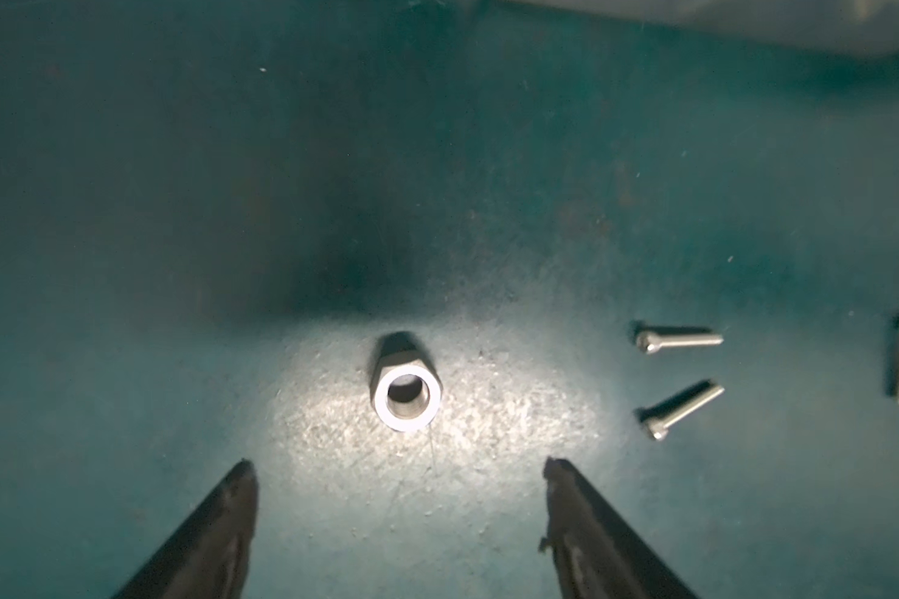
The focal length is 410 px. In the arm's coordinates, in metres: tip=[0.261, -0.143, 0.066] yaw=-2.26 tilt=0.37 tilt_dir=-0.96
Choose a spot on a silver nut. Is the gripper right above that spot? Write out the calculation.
Silver nut: pixel (404, 389)
Spot straight below the gripper: (380, 394)
Offset right in the picture ~ 0.010 m
Offset up in the picture ~ -0.002 m
Picture right, in the arm's axes = (cos(yaw), sin(yaw)) = (cos(-2.26), sin(-2.26)) = (-0.636, -0.772)
Picture up, in the arm's axes = (-sin(yaw), cos(yaw)) = (0.772, -0.636)
Move = offset right * picture right + offset up * picture up = 0.010 * (-0.636, -0.772) + (-0.002) * (0.772, -0.636) = (-0.008, -0.006) m
New position = tip + move = (0.261, -0.143) + (-0.008, -0.006) = (0.253, -0.149) m
Length of the move = sqrt((-0.008)**2 + (-0.006)**2) = 0.010 m
Lined up (within 0.02 m)? 0.010 < 0.02, so yes
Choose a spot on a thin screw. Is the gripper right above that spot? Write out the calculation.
Thin screw: pixel (656, 425)
Spot straight below the gripper: (380, 394)
Offset right in the picture ~ 0.113 m
Offset up in the picture ~ -0.021 m
Picture right, in the arm's axes = (cos(yaw), sin(yaw)) = (cos(-2.26), sin(-2.26)) = (-0.636, -0.772)
Picture up, in the arm's axes = (-sin(yaw), cos(yaw)) = (0.772, -0.636)
Move = offset right * picture right + offset up * picture up = 0.113 * (-0.636, -0.772) + (-0.021) * (0.772, -0.636) = (-0.088, -0.074) m
New position = tip + move = (0.261, -0.143) + (-0.088, -0.074) = (0.173, -0.217) m
Length of the move = sqrt((-0.088)**2 + (-0.074)**2) = 0.115 m
Lined up (within 0.02 m)? 0.115 >= 0.02, so no
